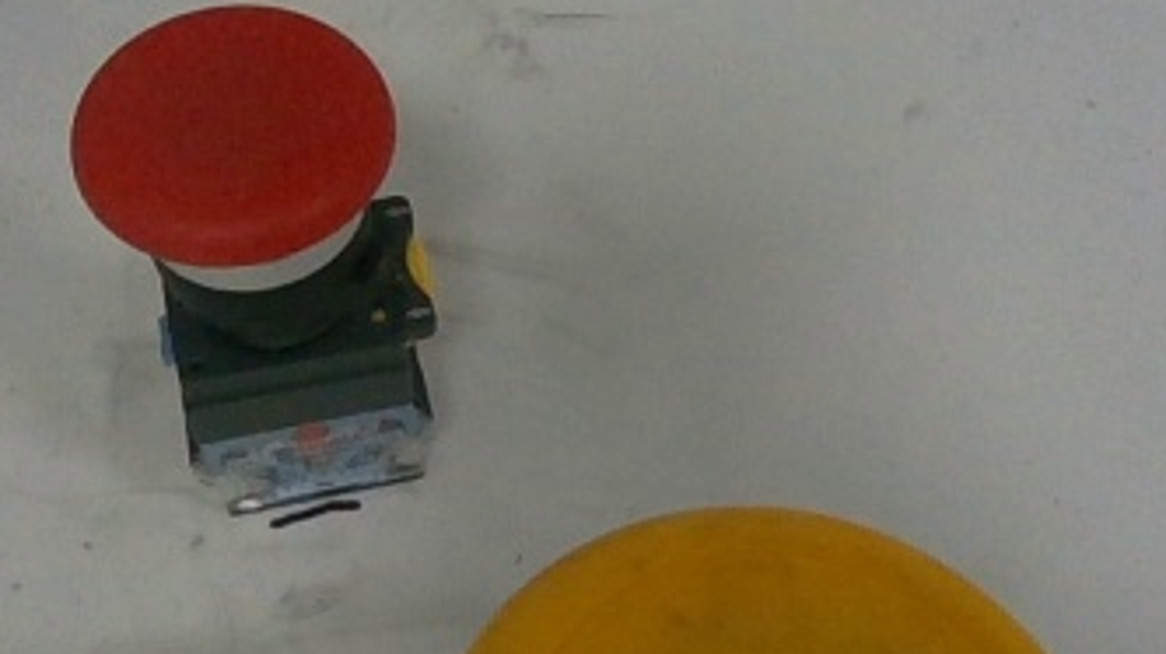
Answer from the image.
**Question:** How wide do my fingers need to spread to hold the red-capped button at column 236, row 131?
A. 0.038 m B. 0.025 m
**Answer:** A

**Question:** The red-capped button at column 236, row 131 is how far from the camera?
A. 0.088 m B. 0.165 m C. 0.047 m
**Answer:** B

